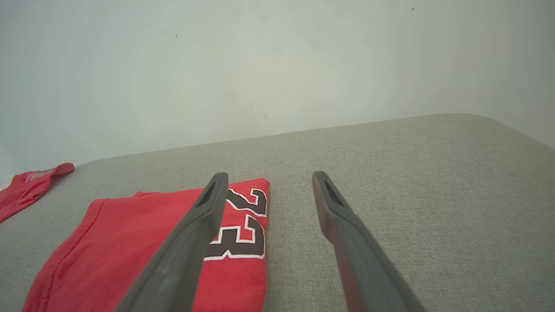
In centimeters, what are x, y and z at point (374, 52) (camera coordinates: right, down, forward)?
(23.2, -29.2, 50.8)

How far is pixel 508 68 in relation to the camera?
1.616 feet

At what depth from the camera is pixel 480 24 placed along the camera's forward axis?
456 millimetres

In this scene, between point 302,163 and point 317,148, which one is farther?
point 317,148

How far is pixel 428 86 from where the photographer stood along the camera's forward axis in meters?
0.535

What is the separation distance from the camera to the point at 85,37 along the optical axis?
54.9cm

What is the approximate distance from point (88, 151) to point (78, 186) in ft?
1.470

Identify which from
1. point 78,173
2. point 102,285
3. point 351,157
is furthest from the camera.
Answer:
point 78,173

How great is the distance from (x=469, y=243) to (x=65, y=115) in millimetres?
1046

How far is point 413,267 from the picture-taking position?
17.8 centimetres

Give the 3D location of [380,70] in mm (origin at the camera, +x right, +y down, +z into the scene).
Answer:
(254, -257, 528)

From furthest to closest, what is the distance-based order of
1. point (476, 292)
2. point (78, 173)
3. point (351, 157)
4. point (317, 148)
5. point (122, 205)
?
point (78, 173), point (317, 148), point (351, 157), point (122, 205), point (476, 292)

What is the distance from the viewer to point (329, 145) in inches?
14.46

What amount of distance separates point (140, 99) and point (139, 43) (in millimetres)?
151

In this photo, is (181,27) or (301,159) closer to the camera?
(301,159)

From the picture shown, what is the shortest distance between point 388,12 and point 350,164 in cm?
40.9

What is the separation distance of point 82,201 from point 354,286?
0.462 metres

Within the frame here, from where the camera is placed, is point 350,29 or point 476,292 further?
point 350,29

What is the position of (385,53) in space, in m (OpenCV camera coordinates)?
(0.259, -0.290, 0.507)

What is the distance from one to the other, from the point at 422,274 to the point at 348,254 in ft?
0.496

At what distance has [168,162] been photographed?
1.388 feet

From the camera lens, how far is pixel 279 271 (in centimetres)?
19.5

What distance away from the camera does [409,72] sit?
20.57 inches
